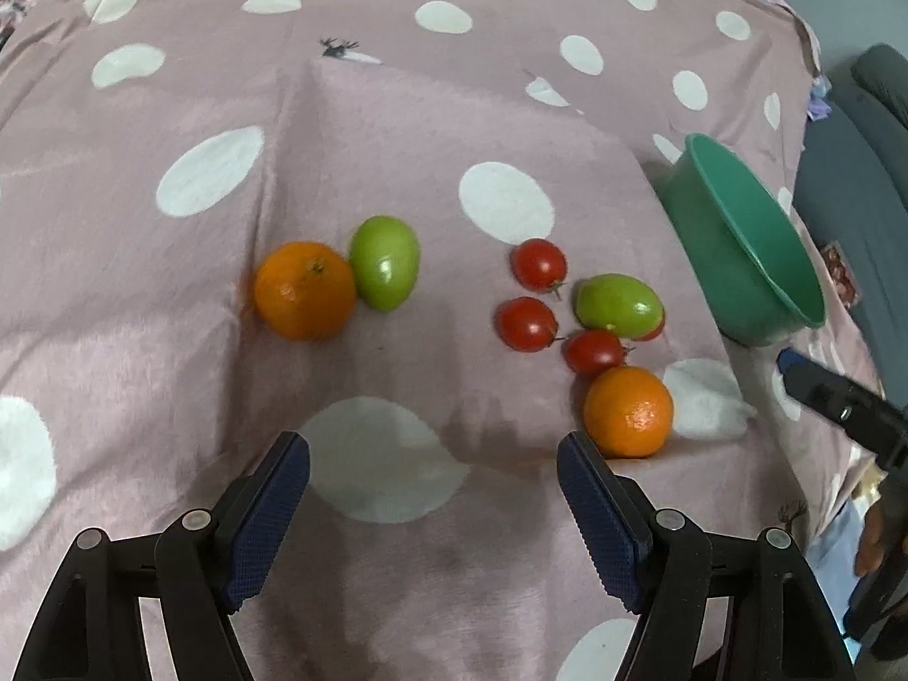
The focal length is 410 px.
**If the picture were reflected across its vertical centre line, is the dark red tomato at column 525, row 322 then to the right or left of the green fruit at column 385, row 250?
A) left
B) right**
A

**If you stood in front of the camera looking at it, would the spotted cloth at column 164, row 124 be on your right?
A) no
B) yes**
B

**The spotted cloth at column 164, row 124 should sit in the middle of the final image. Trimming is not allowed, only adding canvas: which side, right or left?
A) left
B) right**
A

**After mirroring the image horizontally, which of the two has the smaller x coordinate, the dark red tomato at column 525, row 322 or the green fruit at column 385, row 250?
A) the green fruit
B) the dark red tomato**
B

